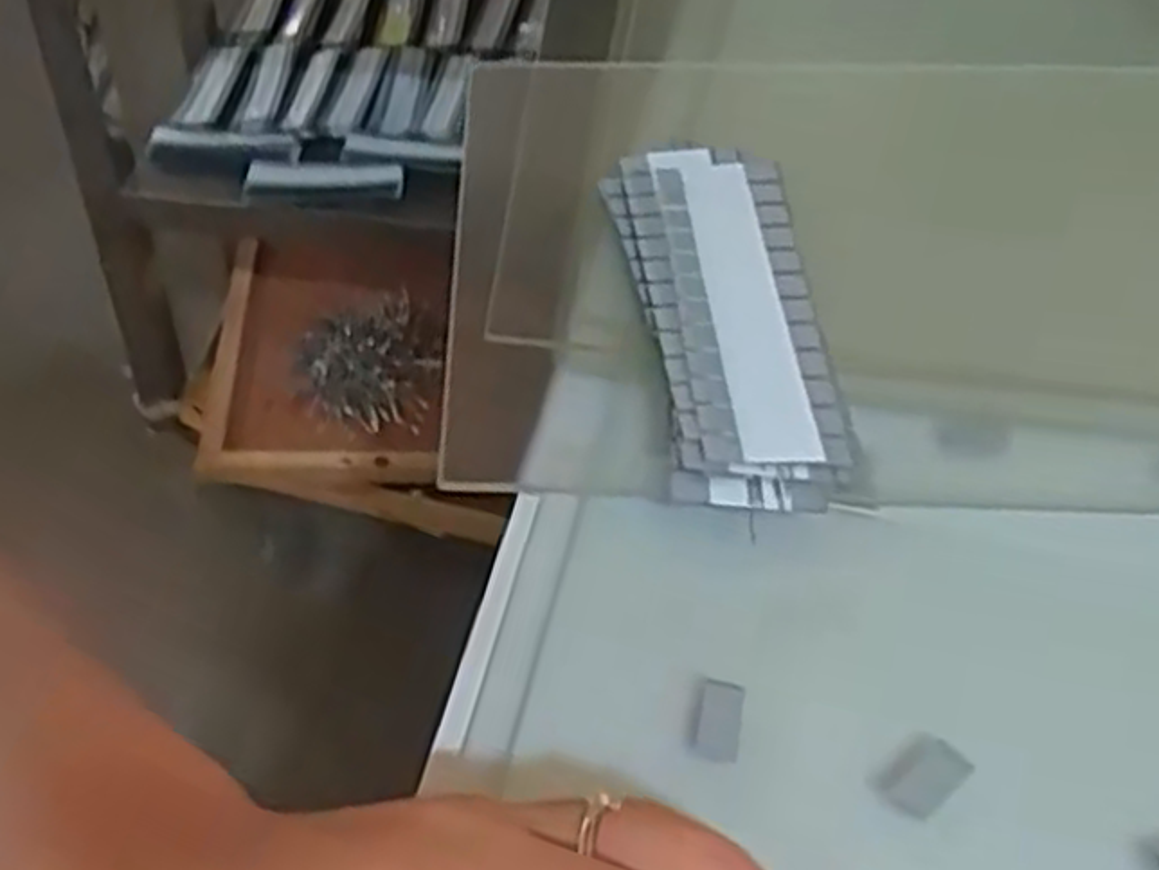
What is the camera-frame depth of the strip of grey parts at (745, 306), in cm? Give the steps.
Opposite edges: (690, 147), (773, 512)
Real size across the line of sight: about 11.2 cm
Size in the image = sqrt((773 - 690)^2 + (512 - 147)^2) = 374 px
Focal length: about 1220 px
Depth = focal length * real size / size in the image = 1220 * 11.2 / 374 = 36.5 cm
